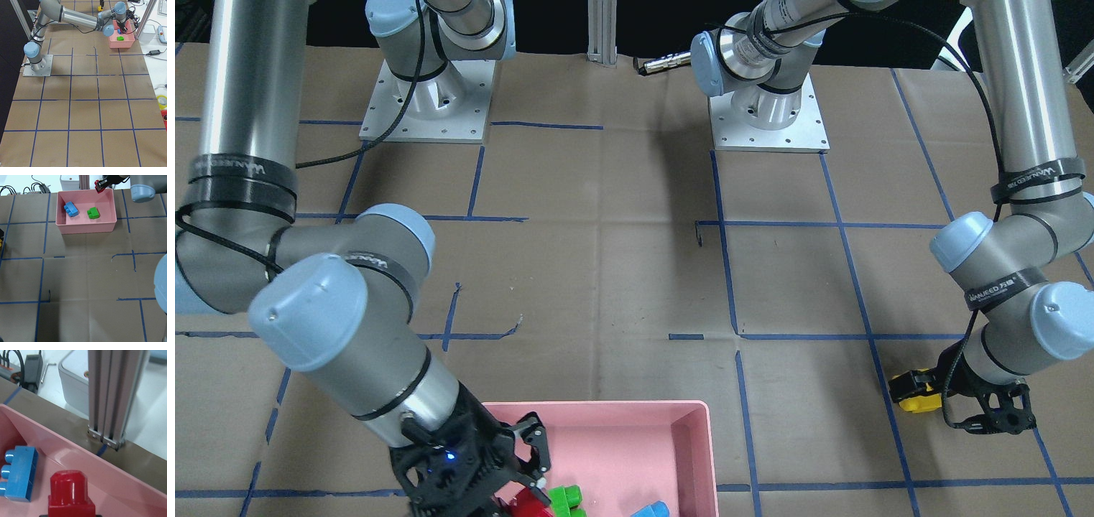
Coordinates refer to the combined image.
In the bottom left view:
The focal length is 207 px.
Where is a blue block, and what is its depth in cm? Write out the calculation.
Location: (17, 475)
Edges: (12, 500), (22, 446)
Apparent size = sqrt((22 - 12)**2 + (500 - 446)**2) = 55 px
Physical size ~ 9.9 cm
Depth = focal length * physical size / apparent size = 207 * 9.9 / 55 = 37.3 cm
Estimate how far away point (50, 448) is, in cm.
35.8
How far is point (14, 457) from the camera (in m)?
0.375
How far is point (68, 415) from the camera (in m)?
0.435
